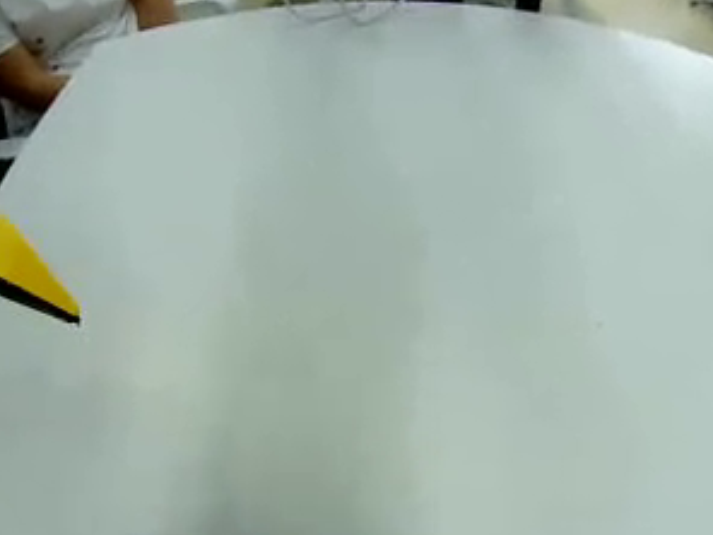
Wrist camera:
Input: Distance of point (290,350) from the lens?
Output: Around 23.2 cm
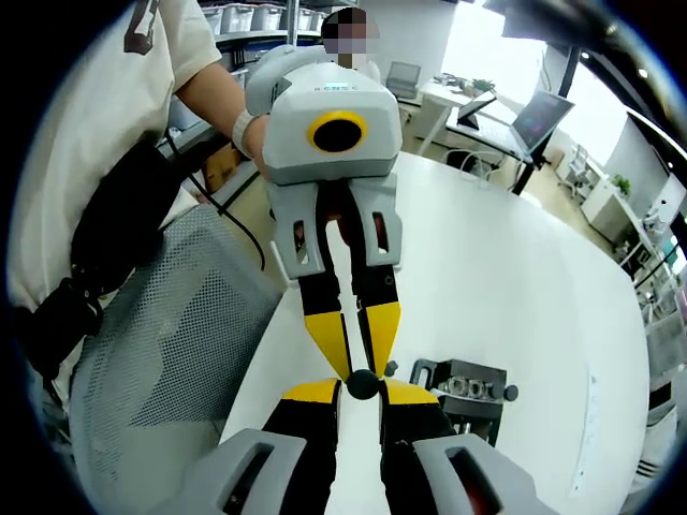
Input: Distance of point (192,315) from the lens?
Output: Around 20.3 cm
